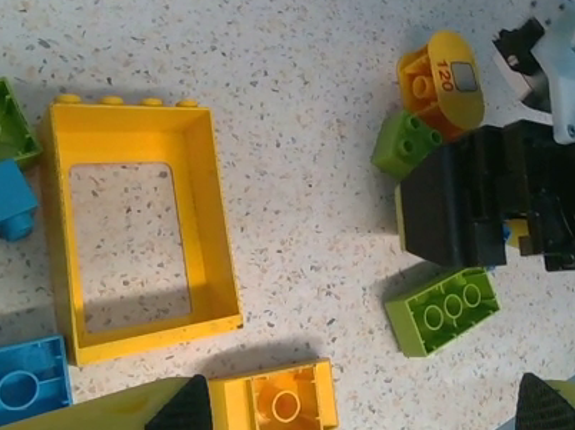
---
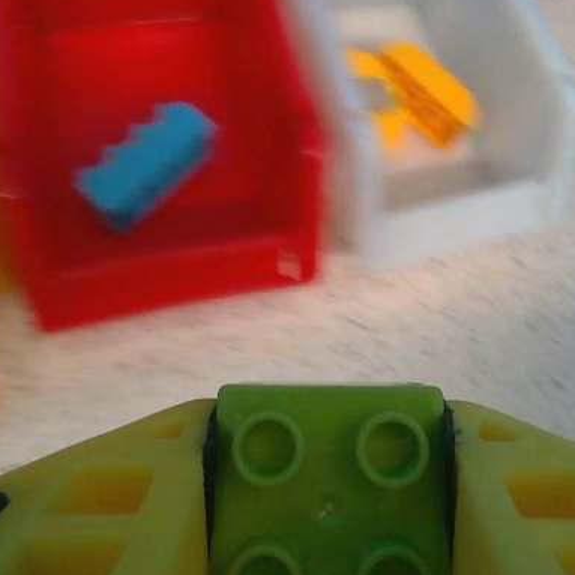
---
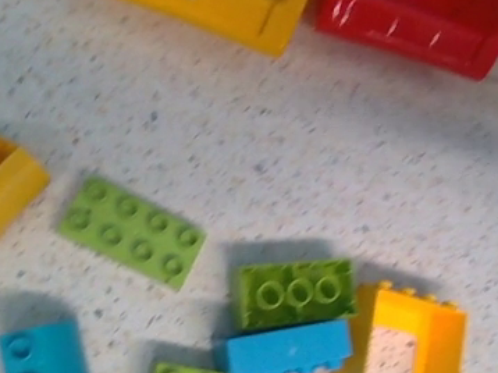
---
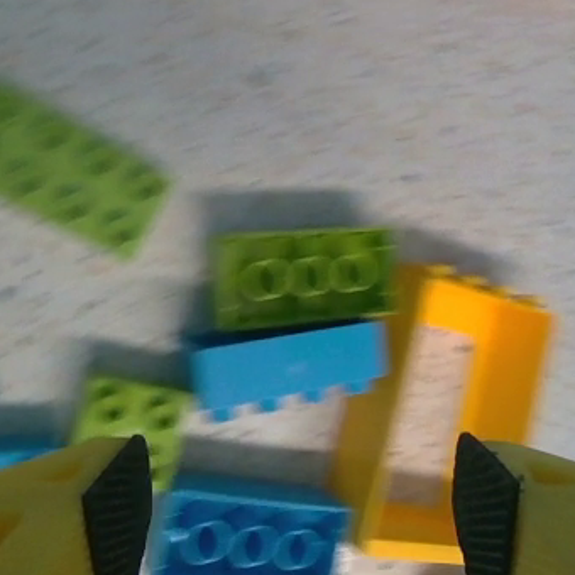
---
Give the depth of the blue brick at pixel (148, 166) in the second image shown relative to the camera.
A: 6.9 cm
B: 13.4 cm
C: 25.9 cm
C
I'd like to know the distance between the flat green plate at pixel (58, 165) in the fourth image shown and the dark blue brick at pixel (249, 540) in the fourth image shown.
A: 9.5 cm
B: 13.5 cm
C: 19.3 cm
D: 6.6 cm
B
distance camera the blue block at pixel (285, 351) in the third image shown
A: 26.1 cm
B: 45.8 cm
A
